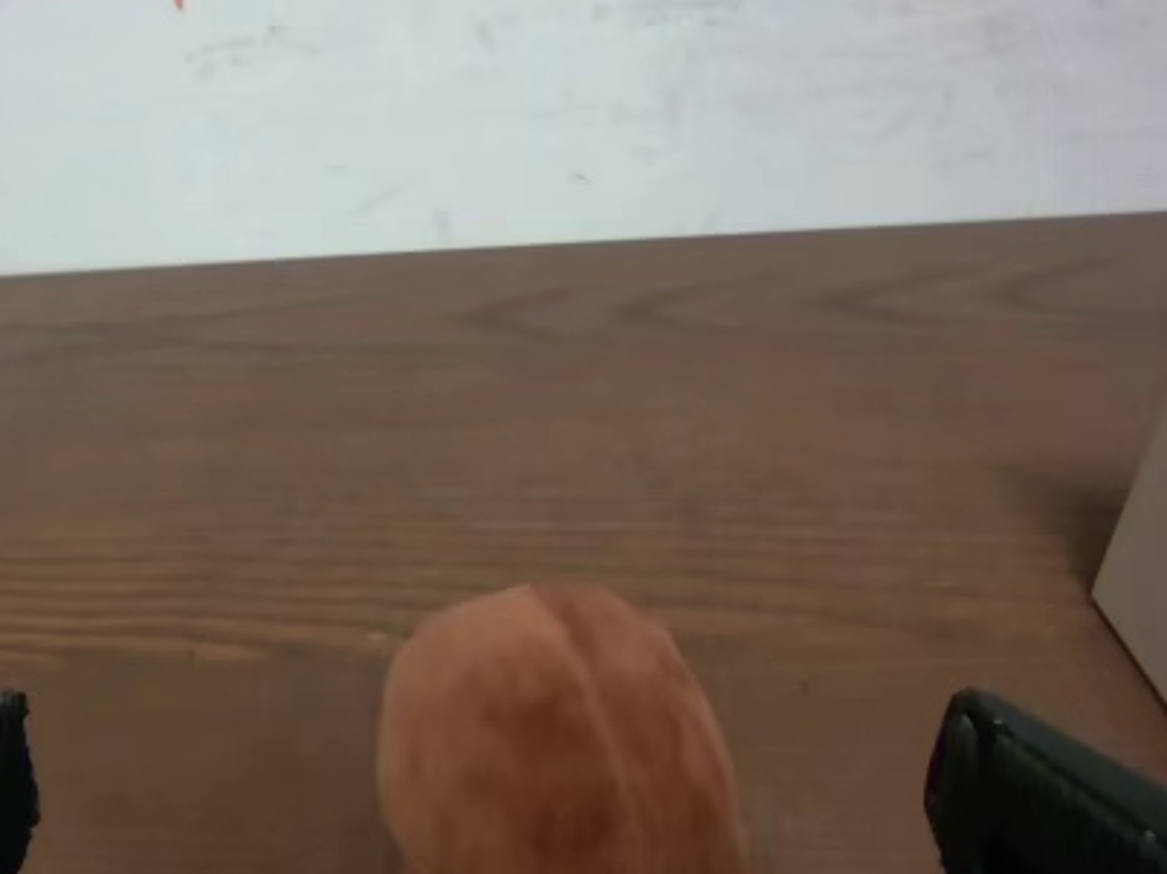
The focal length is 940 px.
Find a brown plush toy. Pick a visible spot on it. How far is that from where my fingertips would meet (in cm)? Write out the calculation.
Where the fingertips would meet: pixel (459, 742), depth: about 9.5 cm
Brown plush toy: pixel (554, 759), depth: about 19.5 cm
Forward = object depth - fingertip depth = 19.5 - 9.5 = 10.0 cm
Right of the fingertips: about 1.9 cm
Down from the fingertips: about 3.9 cm
Straight-line distance = sqrt(forward^2 + right^2 + down^2) = sqrt(10.0^2 + 1.9^2 + 3.9^2) = 10.9 cm
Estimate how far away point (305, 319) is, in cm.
54.7
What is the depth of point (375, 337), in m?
0.52
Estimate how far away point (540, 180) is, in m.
0.59
